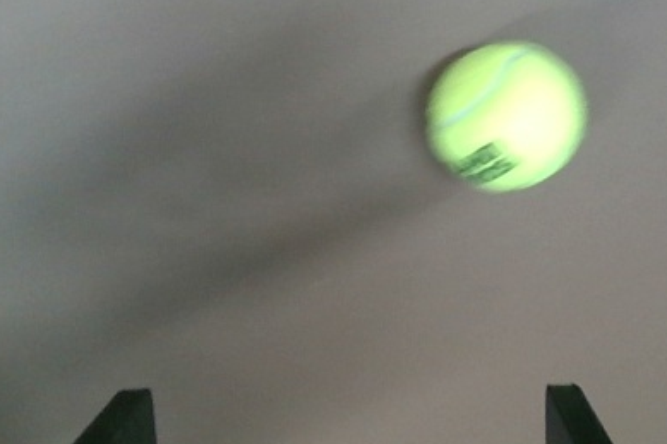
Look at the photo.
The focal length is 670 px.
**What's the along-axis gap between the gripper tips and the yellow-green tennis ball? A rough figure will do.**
~0.13 metres

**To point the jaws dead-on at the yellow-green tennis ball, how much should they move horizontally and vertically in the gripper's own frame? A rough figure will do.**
Right: 0.06 metres and up: 0.06 metres

